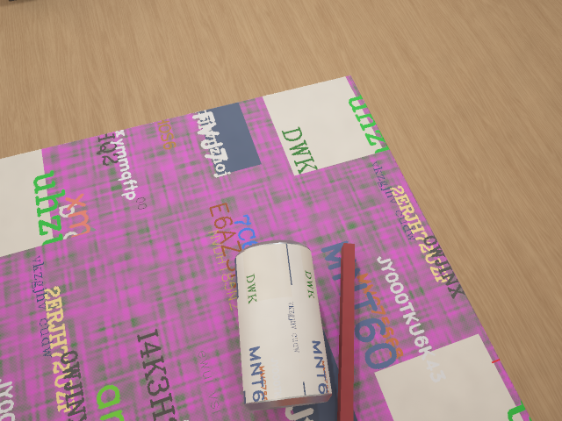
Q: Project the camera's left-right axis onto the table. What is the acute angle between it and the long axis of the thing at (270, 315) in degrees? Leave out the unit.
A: 84
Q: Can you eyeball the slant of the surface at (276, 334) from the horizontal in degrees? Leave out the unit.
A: 10
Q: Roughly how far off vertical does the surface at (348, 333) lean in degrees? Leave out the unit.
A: 90
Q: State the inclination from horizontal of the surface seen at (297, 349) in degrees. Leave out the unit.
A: 15
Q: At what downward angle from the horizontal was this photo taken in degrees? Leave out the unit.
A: 64
